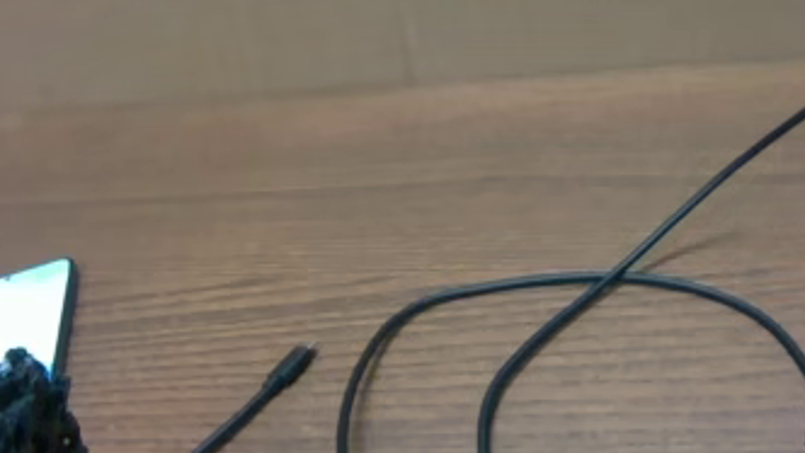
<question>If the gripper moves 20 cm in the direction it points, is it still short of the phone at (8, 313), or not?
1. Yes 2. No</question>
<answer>1. Yes</answer>
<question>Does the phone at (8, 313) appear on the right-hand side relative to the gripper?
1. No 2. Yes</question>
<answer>1. No</answer>
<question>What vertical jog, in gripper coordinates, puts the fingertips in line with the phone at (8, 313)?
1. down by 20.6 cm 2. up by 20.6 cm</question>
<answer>1. down by 20.6 cm</answer>
